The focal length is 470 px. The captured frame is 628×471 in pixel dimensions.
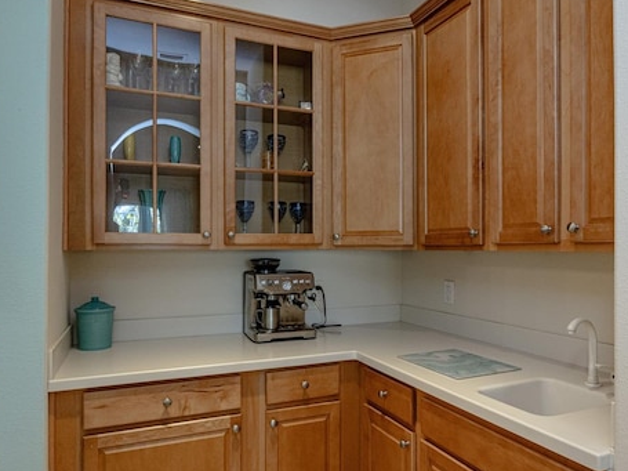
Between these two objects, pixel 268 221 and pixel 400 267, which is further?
pixel 400 267

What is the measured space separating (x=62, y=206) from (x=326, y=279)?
52.7 inches

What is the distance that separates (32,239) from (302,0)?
6.21 feet

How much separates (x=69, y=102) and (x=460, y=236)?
5.39 ft

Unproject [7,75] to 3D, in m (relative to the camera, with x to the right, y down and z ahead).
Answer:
(-0.95, -0.50, 1.53)

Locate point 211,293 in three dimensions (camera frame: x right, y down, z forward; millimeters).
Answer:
(-516, 296, 2436)

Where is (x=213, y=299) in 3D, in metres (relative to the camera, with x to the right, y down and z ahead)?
(-0.51, 0.32, 2.44)

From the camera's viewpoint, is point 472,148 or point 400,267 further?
point 400,267

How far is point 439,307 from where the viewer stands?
2.48 m

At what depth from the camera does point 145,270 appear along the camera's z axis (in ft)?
7.63

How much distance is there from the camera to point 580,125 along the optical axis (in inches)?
53.6

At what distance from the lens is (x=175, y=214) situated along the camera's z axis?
2.10m

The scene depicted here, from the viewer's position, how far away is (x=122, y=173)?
2.04m

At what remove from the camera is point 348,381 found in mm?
2049

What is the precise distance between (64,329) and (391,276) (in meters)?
1.69

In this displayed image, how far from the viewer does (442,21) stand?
2.02 m

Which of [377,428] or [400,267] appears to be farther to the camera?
[400,267]

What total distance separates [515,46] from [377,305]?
160 centimetres

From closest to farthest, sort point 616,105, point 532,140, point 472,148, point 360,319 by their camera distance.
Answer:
point 616,105, point 532,140, point 472,148, point 360,319

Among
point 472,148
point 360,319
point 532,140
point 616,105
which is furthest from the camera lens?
point 360,319

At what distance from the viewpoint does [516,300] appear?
1.99 metres

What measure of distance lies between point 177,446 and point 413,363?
943 millimetres

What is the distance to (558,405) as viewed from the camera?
1542mm
